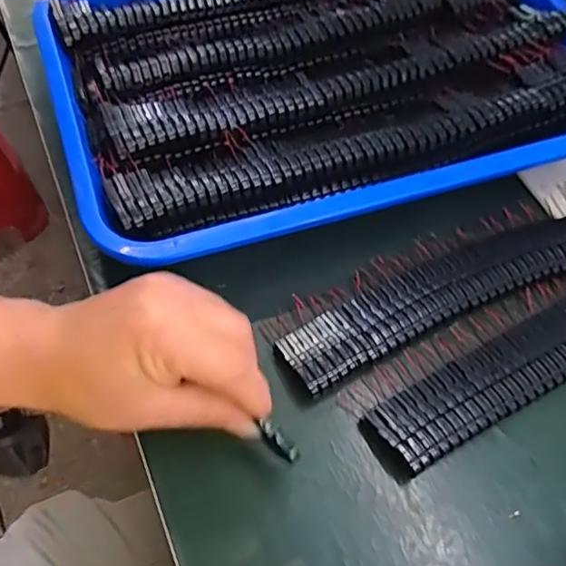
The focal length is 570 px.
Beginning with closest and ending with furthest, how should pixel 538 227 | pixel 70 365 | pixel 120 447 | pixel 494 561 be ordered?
pixel 70 365
pixel 494 561
pixel 538 227
pixel 120 447

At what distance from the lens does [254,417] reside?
0.27m

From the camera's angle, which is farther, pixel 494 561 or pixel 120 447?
pixel 120 447

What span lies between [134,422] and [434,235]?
0.23 metres

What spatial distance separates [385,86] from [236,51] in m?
0.10

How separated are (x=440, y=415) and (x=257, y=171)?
0.17 metres

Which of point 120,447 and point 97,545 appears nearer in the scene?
point 97,545

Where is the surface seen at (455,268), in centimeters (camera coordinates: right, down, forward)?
(10.2, -0.8, 35.1)

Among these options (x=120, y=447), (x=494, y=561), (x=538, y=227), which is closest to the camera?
(x=494, y=561)

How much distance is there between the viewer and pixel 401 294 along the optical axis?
0.34 metres

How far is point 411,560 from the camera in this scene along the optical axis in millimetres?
274

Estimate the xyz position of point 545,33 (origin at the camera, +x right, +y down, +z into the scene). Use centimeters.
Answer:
(17.5, -16.6, 41.3)

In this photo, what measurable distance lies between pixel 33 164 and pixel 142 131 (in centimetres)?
138.8

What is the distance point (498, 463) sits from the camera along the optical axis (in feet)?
0.99

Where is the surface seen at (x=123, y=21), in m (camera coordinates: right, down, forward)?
(-0.111, -0.181, 0.402)

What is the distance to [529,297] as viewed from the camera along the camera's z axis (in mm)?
355

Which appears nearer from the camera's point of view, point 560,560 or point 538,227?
point 560,560

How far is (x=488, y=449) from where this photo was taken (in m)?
0.31

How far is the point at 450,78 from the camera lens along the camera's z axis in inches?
15.53

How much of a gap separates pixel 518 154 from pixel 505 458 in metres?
0.18

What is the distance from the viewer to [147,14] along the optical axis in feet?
1.32

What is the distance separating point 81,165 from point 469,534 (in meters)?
0.29

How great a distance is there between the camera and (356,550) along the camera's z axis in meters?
0.27
